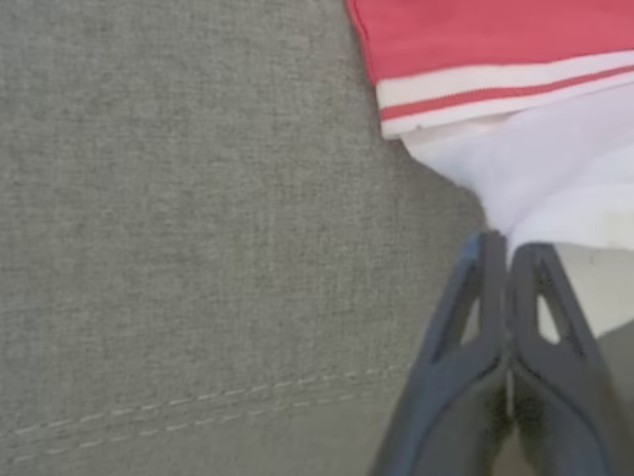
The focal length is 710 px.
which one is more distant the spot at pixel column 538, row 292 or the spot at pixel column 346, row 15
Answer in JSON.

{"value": "spot at pixel column 346, row 15"}

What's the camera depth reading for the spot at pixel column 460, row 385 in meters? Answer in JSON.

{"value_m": 0.075}

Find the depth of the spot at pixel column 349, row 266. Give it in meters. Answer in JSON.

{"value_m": 0.204}

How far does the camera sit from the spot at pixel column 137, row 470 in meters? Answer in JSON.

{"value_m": 0.189}

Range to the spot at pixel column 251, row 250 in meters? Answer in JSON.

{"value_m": 0.194}

